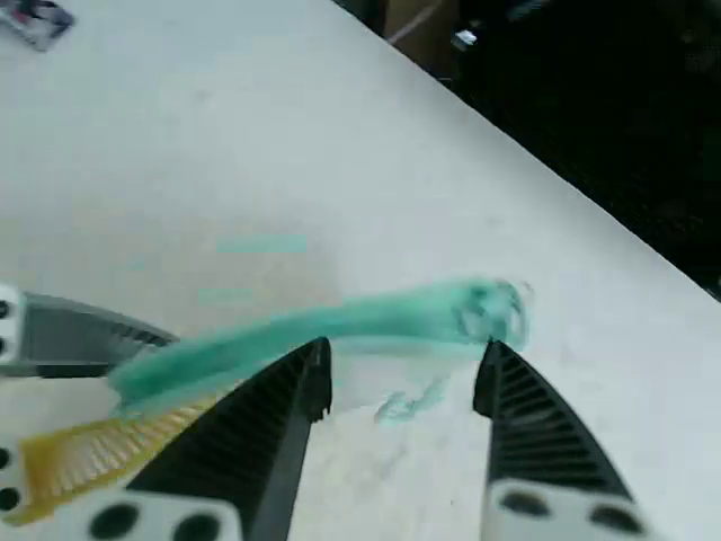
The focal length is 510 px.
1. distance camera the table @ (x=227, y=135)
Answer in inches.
roughly 17.7 inches
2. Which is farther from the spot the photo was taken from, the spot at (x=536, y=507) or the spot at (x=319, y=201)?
the spot at (x=319, y=201)
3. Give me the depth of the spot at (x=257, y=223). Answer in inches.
roughly 16.2 inches
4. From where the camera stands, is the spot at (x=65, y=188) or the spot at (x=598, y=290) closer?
the spot at (x=65, y=188)
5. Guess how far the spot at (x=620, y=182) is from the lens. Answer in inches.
roughly 25.1 inches
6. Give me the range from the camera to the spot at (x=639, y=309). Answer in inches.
roughly 17.9 inches
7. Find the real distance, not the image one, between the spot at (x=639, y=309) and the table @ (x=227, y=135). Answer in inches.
roughly 15.6 inches
